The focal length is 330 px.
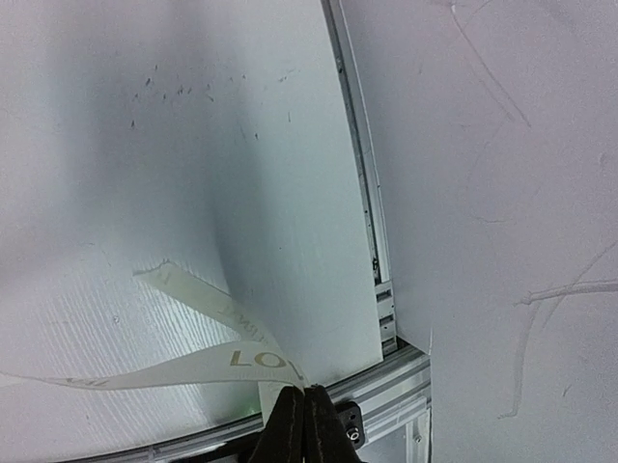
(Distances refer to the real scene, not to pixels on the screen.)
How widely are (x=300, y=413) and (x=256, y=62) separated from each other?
9.64 inches

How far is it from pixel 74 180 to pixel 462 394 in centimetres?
38.4

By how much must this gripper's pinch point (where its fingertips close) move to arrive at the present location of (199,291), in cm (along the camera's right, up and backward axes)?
(-8.2, 0.5, -15.4)

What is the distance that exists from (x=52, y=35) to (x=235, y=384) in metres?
0.33

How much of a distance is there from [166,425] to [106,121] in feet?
0.86

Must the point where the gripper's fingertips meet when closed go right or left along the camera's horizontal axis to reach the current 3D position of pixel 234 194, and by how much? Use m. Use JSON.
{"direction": "left", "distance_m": 0.054}

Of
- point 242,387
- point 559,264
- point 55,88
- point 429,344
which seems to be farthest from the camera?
point 429,344

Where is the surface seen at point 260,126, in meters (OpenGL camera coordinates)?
(-0.032, 0.082, -0.248)

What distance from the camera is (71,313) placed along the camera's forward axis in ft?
0.69

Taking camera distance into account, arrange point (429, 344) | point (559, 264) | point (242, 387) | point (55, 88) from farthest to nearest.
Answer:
point (429, 344), point (242, 387), point (55, 88), point (559, 264)

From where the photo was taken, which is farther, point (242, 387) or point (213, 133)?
point (242, 387)

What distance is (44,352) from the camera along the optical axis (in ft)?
0.67

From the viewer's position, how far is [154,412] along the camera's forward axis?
0.24 metres

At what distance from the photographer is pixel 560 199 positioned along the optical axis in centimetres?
15.0

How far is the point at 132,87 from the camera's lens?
20.8 cm

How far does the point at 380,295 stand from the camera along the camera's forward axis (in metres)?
0.34

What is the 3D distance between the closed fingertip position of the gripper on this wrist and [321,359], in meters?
0.22

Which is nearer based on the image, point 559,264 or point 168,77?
point 559,264

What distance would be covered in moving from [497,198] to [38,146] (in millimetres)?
327

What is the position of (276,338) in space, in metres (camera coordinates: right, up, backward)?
(-0.022, -0.092, -0.278)

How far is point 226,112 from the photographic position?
9.31 inches

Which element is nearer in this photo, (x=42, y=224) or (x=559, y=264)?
(x=559, y=264)

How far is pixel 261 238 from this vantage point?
26.1cm

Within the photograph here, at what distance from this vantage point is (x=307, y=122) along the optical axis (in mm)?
261

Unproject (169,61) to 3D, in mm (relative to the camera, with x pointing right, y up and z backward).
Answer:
(-99, 128, -214)

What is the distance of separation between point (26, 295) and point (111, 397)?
112 millimetres

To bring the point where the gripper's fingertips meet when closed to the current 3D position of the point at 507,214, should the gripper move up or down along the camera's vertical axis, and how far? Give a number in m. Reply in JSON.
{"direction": "up", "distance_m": 0.063}
